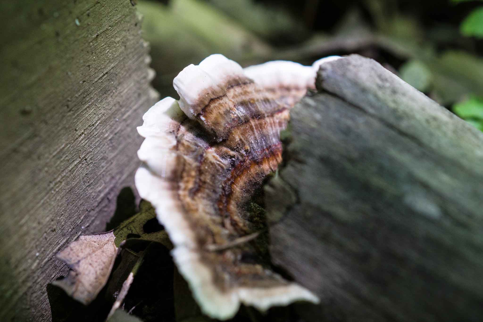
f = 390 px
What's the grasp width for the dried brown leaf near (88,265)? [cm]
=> 1.6 cm
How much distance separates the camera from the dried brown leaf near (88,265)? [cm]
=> 8.5 cm
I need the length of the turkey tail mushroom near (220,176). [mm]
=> 58 mm
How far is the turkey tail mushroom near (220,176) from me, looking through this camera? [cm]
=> 8.7 cm
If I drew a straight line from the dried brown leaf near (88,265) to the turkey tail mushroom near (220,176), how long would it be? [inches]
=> 1.4 in
